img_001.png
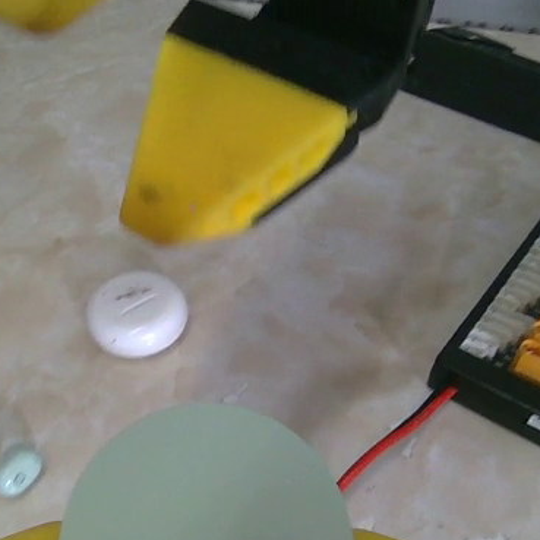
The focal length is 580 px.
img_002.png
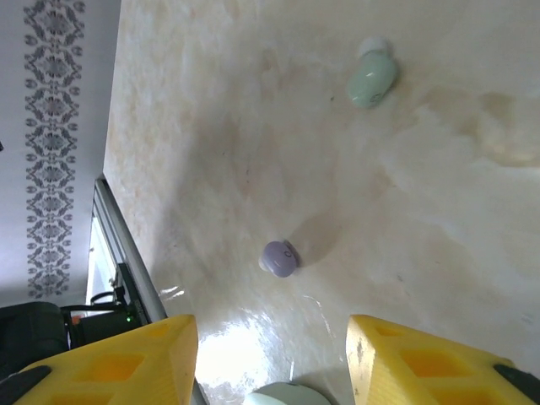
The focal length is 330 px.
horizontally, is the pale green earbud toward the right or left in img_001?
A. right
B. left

B.

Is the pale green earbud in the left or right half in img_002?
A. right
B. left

A.

